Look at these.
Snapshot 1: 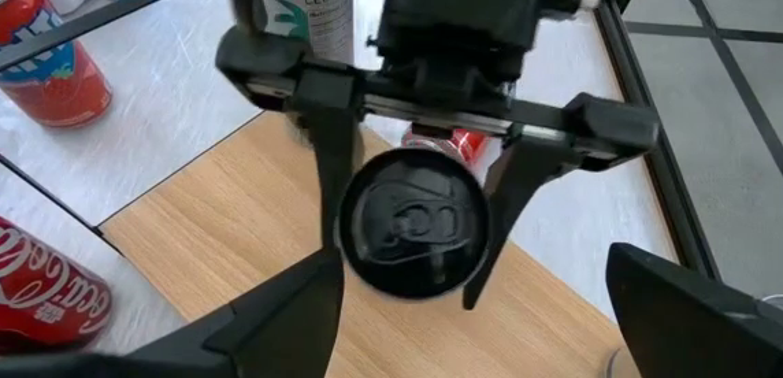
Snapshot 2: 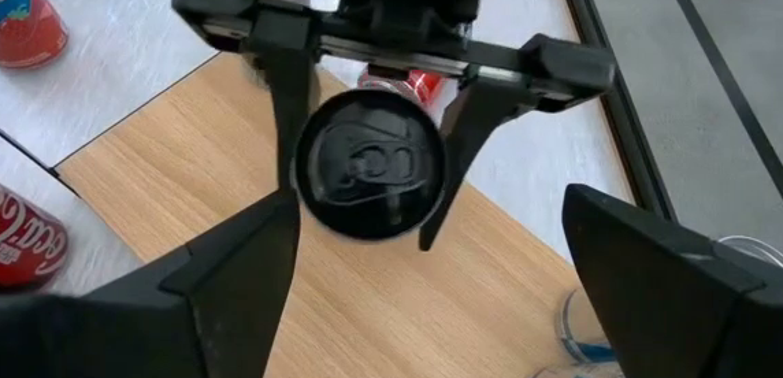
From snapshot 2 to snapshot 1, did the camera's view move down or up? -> Up.
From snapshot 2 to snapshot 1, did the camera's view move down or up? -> Up.
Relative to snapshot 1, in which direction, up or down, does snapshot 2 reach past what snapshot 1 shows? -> Down.
